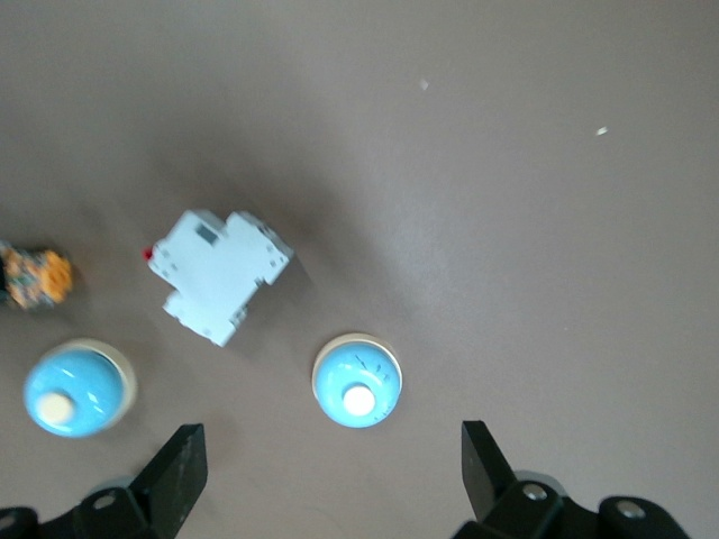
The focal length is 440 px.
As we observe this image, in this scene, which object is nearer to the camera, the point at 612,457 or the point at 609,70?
the point at 609,70

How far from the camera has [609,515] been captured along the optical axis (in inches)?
3.70

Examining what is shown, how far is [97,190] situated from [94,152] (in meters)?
0.03

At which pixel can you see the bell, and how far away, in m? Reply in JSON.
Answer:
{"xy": [356, 383], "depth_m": 0.282}

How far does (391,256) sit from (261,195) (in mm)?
99

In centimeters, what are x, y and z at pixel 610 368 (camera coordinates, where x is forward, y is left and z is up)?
(32.8, -18.9, -7.4)

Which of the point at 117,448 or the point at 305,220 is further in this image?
the point at 117,448

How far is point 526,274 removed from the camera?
313 mm

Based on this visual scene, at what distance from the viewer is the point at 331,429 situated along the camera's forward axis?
1.072 ft

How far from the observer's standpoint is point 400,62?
0.28m

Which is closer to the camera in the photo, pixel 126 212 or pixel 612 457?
pixel 126 212

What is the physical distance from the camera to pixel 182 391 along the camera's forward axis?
316mm

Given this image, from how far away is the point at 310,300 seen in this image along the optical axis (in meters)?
0.31

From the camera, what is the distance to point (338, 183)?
0.973ft

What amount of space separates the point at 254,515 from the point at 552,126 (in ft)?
1.19

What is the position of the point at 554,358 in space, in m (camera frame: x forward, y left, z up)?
(0.325, -0.144, -0.066)

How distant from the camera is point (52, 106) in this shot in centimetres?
27.9

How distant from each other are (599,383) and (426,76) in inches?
10.21
